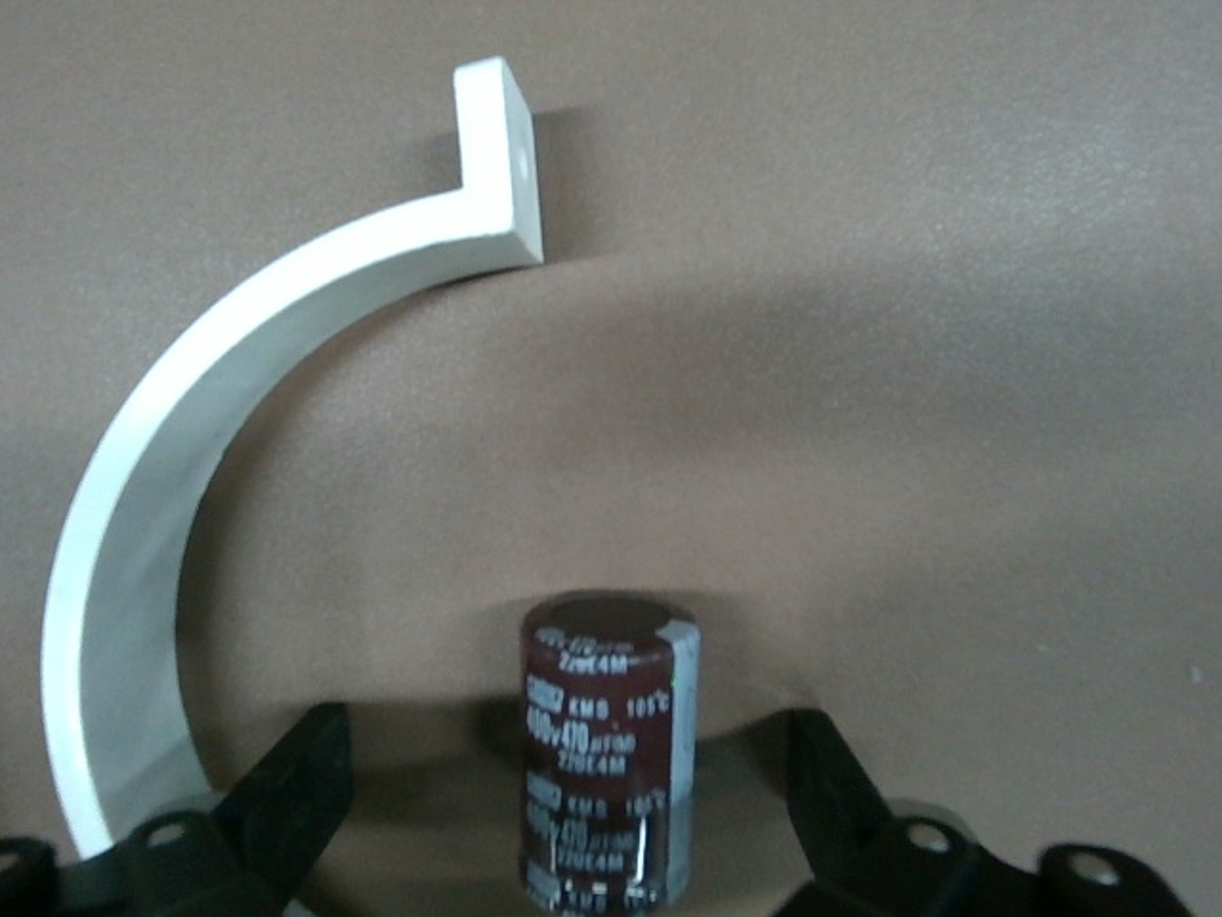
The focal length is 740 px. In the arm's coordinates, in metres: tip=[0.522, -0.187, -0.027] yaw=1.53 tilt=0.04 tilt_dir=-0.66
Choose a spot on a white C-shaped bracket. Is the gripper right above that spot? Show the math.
White C-shaped bracket: pixel (125, 763)
Spot straight below the gripper: (570, 746)
Offset right in the picture ≈ -0.074 m
Offset up in the picture ≈ 0.017 m (measured parallel to the ground, though from here the point appears below the landing spot)
Picture right, in the arm's axes = (cos(yaw), sin(yaw)) = (cos(1.53), sin(1.53)) = (0.041, 0.999)
Picture up, in the arm's axes = (-sin(yaw), cos(yaw)) = (-0.999, 0.041)
Move = offset right × picture right + offset up × picture up = -0.074 × (0.041, 0.999) + 0.017 × (-0.999, 0.041) = (-0.020, -0.073) m
Target = tip + move = (0.522, -0.187) + (-0.020, -0.073) = (0.502, -0.260) m
Distance to move = √((-0.020)² + (-0.073)²) = 0.076 m
Lined up (within 0.02 m)? 0.076 ≥ 0.02, so no
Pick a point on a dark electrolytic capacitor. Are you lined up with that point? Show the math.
Dark electrolytic capacitor: pixel (608, 660)
Spot straight below the gripper: (570, 746)
Offset right in the picture ≈ 0.010 m
Offset up in the picture ≈ 0.038 m
Picture right, in the arm's axes = (cos(yaw), sin(yaw)) = (cos(1.53), sin(1.53)) = (0.041, 0.999)
Picture up, in the arm's axes = (-sin(yaw), cos(yaw)) = (-0.999, 0.041)
Move = offset right × picture right + offset up × picture up = 0.010 × (0.041, 0.999) + 0.038 × (-0.999, 0.041) = (-0.038, 0.012) m
Target = tip + move = (0.522, -0.187) + (-0.038, 0.012) = (0.484, -0.175) m
Distance to move = √((-0.038)² + 0.012²) = 0.040 m
Lined up (within 0.02 m)? 0.040 ≥ 0.02, so no
